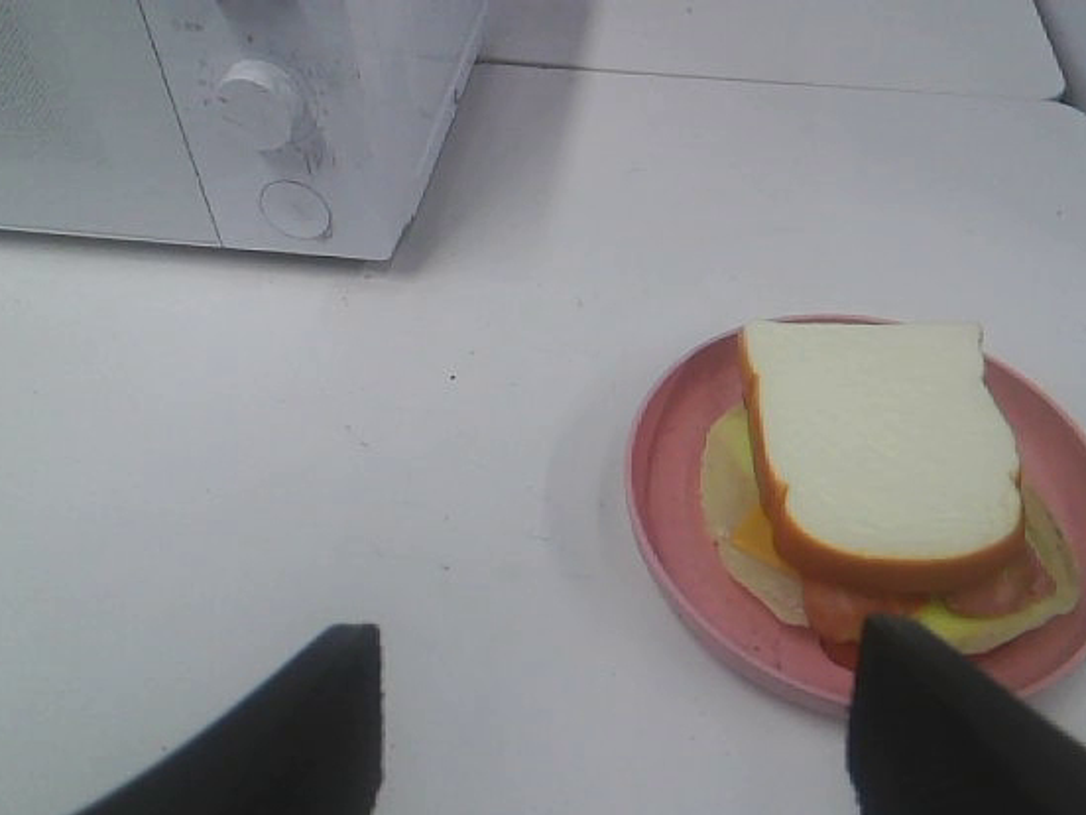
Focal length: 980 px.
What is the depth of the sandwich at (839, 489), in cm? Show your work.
Actual span ≈ 12.8 cm
Endpoints: (703, 499), (1019, 476)
Span in pixels = √((1019 - 703)² + (499 - 476)²) = 317 px
Distance = focal length × actual span / span in pixels = 980 × 12.8 / 317 = 39.6 cm
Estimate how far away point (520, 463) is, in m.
0.460
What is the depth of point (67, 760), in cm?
36.4
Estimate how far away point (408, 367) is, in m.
0.498
